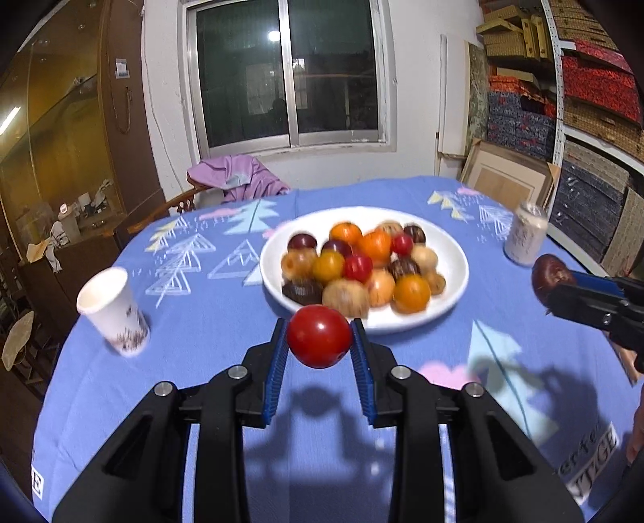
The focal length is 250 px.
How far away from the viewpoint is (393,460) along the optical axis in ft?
0.44

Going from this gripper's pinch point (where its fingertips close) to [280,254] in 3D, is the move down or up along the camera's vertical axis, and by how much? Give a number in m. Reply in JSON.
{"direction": "up", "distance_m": 0.048}

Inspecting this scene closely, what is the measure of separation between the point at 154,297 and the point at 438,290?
369mm

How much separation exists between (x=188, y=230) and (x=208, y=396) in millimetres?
470

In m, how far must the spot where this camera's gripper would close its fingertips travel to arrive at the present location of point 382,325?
0.09

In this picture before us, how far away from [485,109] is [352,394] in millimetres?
1803

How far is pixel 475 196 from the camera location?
503 mm

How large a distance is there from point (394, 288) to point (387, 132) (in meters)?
1.41

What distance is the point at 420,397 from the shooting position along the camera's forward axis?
6.4 centimetres

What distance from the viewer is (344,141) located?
4.421ft

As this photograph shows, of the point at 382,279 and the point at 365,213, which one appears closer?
the point at 382,279

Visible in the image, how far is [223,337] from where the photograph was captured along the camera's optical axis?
24.2 cm

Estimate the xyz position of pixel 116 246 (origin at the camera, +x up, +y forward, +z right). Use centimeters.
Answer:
(7.4, 74.6, -80.4)

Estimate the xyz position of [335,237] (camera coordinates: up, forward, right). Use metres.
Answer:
(0.037, 0.328, 0.024)

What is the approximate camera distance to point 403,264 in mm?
263

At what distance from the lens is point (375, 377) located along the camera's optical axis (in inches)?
3.04

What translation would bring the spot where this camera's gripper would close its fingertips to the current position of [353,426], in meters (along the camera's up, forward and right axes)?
(-0.090, 0.031, 0.028)

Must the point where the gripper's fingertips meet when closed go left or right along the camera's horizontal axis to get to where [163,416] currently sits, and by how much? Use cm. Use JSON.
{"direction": "left", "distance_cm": 4.5}

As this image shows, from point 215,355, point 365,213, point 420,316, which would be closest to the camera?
point 420,316

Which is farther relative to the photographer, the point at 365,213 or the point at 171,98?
the point at 171,98

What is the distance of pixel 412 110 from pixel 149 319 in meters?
1.53

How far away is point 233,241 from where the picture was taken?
40.4 centimetres

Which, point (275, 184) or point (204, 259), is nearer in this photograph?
point (204, 259)

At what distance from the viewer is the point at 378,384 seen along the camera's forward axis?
0.07 m

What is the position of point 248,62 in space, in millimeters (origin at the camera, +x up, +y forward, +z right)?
(1151, 1009, -397)

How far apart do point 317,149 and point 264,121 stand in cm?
36.6

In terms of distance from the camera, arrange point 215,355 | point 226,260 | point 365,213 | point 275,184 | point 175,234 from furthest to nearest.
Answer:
point 275,184, point 175,234, point 365,213, point 226,260, point 215,355
